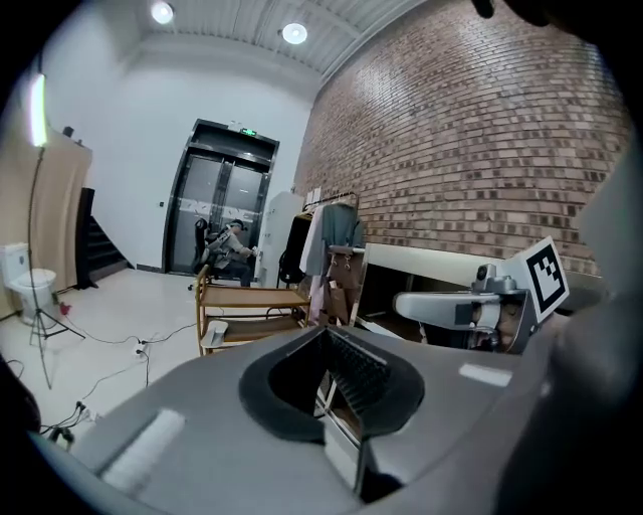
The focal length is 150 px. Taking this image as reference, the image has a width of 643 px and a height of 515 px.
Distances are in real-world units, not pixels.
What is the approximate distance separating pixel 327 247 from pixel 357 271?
481mm

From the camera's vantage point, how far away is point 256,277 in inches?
127.49

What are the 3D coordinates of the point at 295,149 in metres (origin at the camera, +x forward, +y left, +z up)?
(3.251, 0.649, 2.545)

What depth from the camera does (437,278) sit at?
1.192 feet

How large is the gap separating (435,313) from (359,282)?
491mm

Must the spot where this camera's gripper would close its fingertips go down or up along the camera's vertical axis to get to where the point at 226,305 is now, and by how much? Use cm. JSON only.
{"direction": "down", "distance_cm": 21.6}

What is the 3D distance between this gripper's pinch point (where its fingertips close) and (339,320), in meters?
0.638

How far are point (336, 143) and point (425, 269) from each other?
2.239m

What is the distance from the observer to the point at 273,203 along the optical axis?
2.750 metres

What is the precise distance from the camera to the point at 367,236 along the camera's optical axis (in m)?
1.288

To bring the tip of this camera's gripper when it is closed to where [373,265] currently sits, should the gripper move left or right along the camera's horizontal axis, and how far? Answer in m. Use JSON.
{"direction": "right", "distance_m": 0.199}

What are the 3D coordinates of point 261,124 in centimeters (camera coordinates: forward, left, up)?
(268.5, 137.6, 293.6)

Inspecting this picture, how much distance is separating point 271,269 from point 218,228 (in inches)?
64.54

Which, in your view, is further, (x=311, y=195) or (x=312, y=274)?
(x=311, y=195)

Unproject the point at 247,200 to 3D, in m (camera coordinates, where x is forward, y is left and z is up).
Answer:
(3.097, 1.673, 1.188)

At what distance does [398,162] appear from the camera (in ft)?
3.458

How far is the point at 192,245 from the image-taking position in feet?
8.530

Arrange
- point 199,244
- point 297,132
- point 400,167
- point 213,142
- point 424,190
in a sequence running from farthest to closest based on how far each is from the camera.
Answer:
point 297,132 → point 213,142 → point 199,244 → point 400,167 → point 424,190

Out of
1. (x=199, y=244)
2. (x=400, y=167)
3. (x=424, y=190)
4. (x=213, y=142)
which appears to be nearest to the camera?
(x=424, y=190)

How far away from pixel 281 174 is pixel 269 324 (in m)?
3.243

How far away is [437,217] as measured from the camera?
79.4 cm

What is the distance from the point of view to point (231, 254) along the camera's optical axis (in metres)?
2.138

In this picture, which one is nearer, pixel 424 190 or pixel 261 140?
pixel 424 190

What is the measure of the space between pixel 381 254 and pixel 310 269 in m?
0.591

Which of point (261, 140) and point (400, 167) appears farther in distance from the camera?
point (261, 140)

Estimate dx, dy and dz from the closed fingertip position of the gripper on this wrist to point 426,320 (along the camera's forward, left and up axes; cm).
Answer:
(1.2, -9.1, -1.0)

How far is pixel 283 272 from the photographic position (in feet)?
6.157
